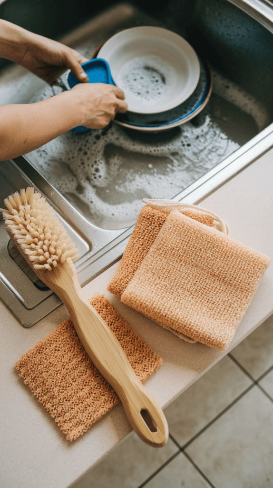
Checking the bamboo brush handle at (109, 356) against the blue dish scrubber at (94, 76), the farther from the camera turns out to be the blue dish scrubber.
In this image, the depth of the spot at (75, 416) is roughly 420 millimetres.
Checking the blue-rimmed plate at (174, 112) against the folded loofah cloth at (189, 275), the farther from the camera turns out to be the blue-rimmed plate.
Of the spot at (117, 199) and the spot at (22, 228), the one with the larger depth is the spot at (117, 199).
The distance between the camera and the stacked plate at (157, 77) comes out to 690 millimetres.
